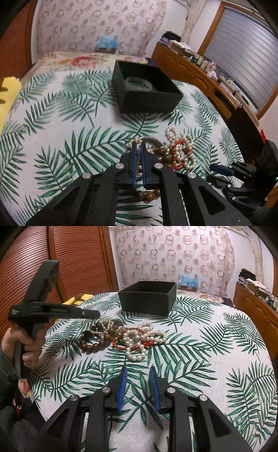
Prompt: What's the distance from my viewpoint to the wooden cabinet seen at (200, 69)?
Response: Looks like 1256mm.

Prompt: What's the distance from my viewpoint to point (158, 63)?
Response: Looks like 1905mm.

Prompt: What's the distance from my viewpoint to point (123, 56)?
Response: Looks like 1172mm.

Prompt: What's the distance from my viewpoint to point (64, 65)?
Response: Looks like 725mm.

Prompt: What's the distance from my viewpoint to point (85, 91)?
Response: Looks like 210mm.

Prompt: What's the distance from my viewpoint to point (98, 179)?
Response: Looks like 68mm.

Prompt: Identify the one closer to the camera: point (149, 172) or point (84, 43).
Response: Point (149, 172) is the nearer one.

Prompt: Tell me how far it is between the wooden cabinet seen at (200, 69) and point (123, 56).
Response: roughly 1087mm

